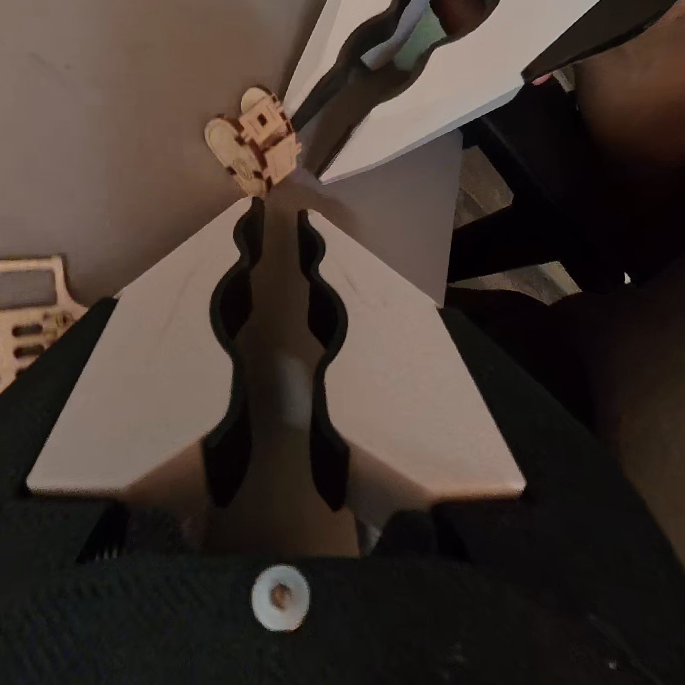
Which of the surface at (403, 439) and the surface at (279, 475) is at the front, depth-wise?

surface at (403, 439)

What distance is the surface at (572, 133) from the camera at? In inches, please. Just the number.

11.6

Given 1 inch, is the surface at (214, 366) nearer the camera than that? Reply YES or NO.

NO

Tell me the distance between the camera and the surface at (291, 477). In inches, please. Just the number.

6.3

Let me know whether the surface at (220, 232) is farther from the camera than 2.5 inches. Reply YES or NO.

YES

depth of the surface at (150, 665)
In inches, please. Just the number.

2.0

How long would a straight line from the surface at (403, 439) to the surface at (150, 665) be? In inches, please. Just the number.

1.6

